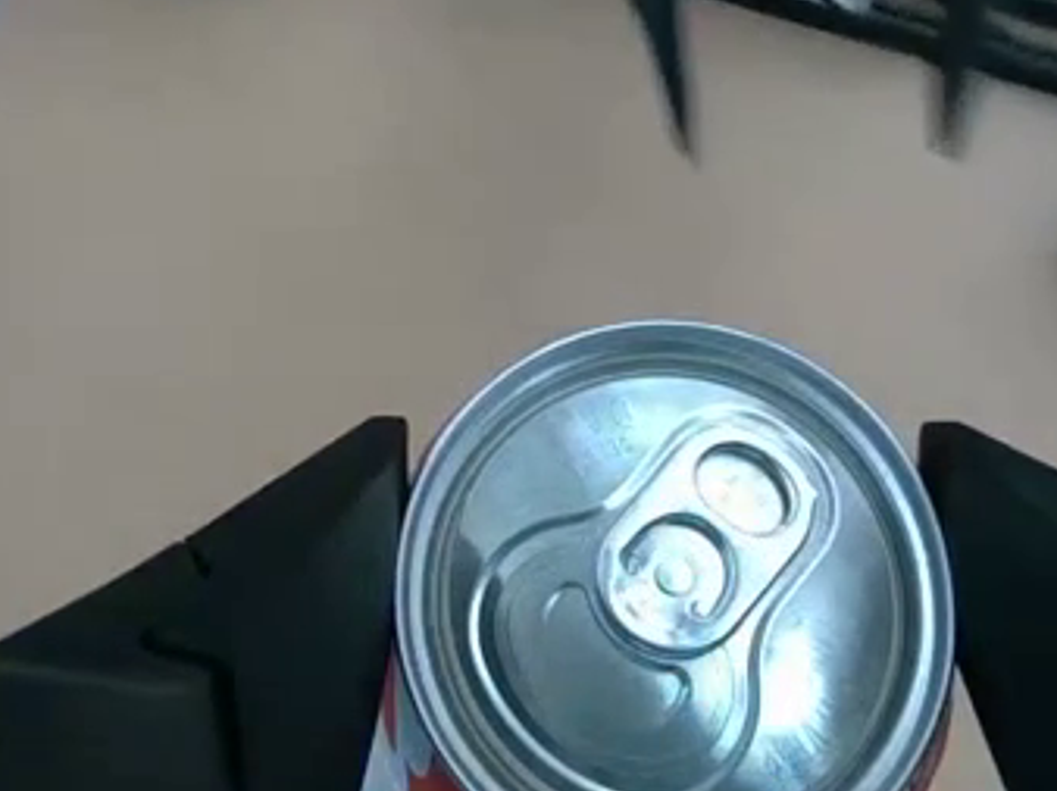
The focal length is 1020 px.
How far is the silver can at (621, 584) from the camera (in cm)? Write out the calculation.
Physical span: about 5.1 cm
Edge pixels: (398, 584), (949, 584)
Span in the image = 949 - 398 = 551 px
Depth = focal length * physical span / span in the image = 1020 * 5.1 / 551 = 9.4 cm
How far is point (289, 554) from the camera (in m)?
0.073
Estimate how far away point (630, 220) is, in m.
0.492
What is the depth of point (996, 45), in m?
0.561
